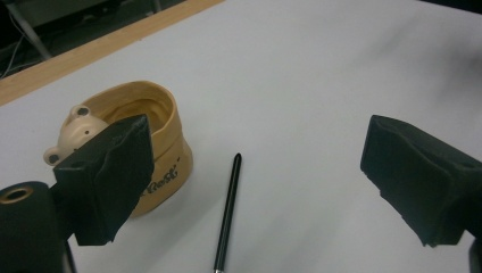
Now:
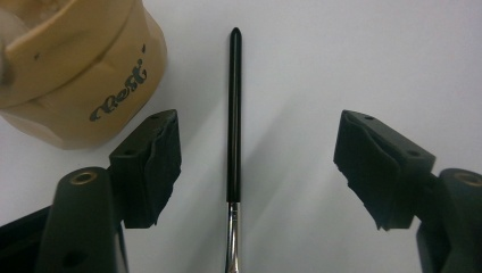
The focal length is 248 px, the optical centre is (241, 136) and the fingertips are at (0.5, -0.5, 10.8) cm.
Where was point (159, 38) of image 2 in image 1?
[189, 155]
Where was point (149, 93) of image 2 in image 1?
[176, 187]
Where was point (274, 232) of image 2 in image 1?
out of view
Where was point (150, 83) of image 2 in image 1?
[178, 180]
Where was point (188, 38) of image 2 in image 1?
[207, 157]
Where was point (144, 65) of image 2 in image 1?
[177, 168]
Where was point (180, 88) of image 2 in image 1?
[197, 187]
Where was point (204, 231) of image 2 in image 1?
out of view
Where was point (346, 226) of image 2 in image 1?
out of view
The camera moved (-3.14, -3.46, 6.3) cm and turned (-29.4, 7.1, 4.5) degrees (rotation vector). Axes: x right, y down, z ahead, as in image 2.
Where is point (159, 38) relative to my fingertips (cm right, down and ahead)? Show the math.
In image 1: (189, 155)
Lens distortion: small
Corrected for the turn = (189, 155) rotated by (29.4, -7.1, -4.5) degrees = (145, 25)
Shift in x = 145 - 159 = -14 px
Pixels from centre = 145 - 241 = -96 px
Depth = (focal length * move right - pixels from centre * move ahead) / shift = (248 * (-3.14) - (-96) * 6.3) / (-14) = (-778.72 - (-604.8)) / (-14) = -173.92 / (-14) = 12.4 cm
Right of the camera = (x - centre x) * depth / focal length = (159 - 241) * 12.4 / 248 = -4.1 cm
Down from the camera = (y - centre y) * depth / focal length = (38 - 136) * 12.4 / 248 = -4.9 cm
From the fingertips = (right, down, depth) - fingertips = (-4.1, -4.9, 12.4) - (0.5, -0.5, 10.8) = (-4.6, -4.4, 1.6) cm
Between the fingers? no
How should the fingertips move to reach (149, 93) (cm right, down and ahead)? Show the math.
In image 1: (176, 187)
Lens distortion: small
Corrected for the turn = (176, 187) rotated by (29.4, -7.1, -4.5) degrees = (139, 63)
Shift in y = 63 - 93 = -30 px
Pixels from centre = 63 - 136 = -73 px
Depth = (focal length * move down - pixels from centre * move ahead) / shift = (248 * (-3.46) - (-73) * 6.3) / (-30) = (-858.08 - (-459.9)) / (-30) = -398.18 / (-30) = 13.3 cm
Right of the camera = (x - centre x) * depth / focal length = (149 - 241) * 13.3 / 248 = -4.9 cm
Down from the camera = (y - centre y) * depth / focal length = (93 - 136) * 13.3 / 248 = -2.3 cm
From the fingertips = (right, down, depth) - fingertips = (-4.9, -2.3, 13.3) - (0.5, -0.5, 10.8) = (-5.4, -1.8, 2.5) cm
Between the fingers? no
